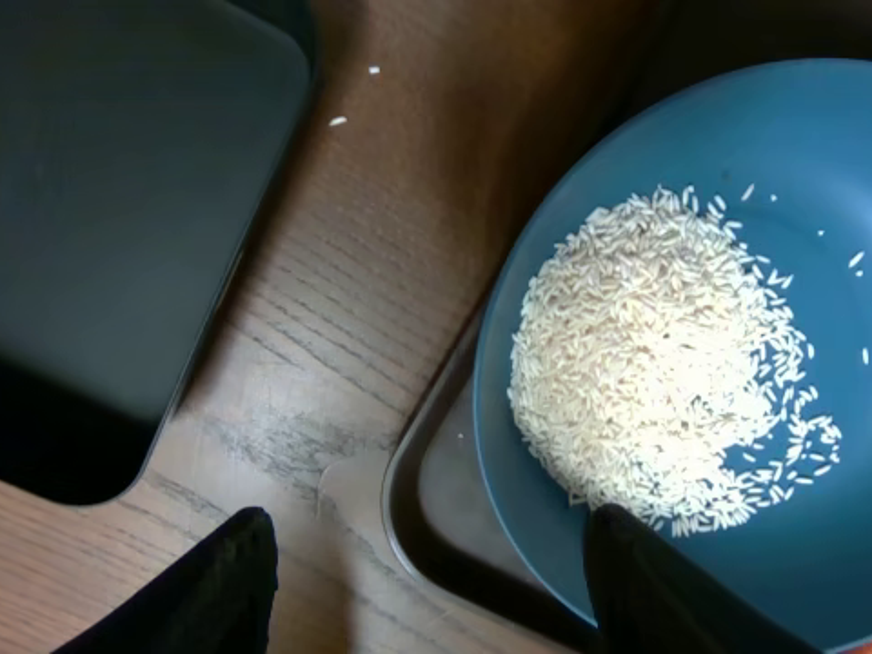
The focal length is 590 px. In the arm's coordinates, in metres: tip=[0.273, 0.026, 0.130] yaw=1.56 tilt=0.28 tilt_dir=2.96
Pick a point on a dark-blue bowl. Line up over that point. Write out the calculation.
Dark-blue bowl: pixel (856, 138)
Going straight down, the gripper lands at: (411, 348)
Offset right in the image ≈ 0.148 m
Offset up in the image ≈ 0.080 m
Image right, in the arm's axes = (cos(yaw), sin(yaw)) = (cos(1.56), sin(1.56)) = (0.011, 1.000)
Image up, in the arm's axes = (-sin(yaw), cos(yaw)) = (-1.000, 0.011)
Move = offset right × image right + offset up × image up = 0.148 × (0.011, 1.000) + 0.080 × (-1.000, 0.011) = (-0.078, 0.149) m
Goal = tip + move = (0.273, 0.026) + (-0.078, 0.149) = (0.195, 0.175) m
Distance to move = √((-0.078)² + 0.149²) = 0.168 m
Lined up to begin with (within 0.02 m)? 0.168 ≥ 0.02, so no
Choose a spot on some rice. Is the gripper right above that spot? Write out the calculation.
Rice: pixel (658, 351)
Going straight down, the gripper lands at: (411, 348)
Offset right in the image ≈ 0.094 m
Offset up in the image ≈ 0.002 m
Image right, in the arm's axes = (cos(yaw), sin(yaw)) = (cos(1.56), sin(1.56)) = (0.011, 1.000)
Image up, in the arm's axes = (-sin(yaw), cos(yaw)) = (-1.000, 0.011)
Move = offset right × image right + offset up × image up = 0.094 × (0.011, 1.000) + 0.002 × (-1.000, 0.011) = (-0.001, 0.094) m
Goal = tip + move = (0.273, 0.026) + (-0.001, 0.094) = (0.272, 0.120) m
Distance to move = √((-0.001)² + 0.094²) = 0.094 m
Lined up (within 0.02 m)? 0.094 ≥ 0.02, so no
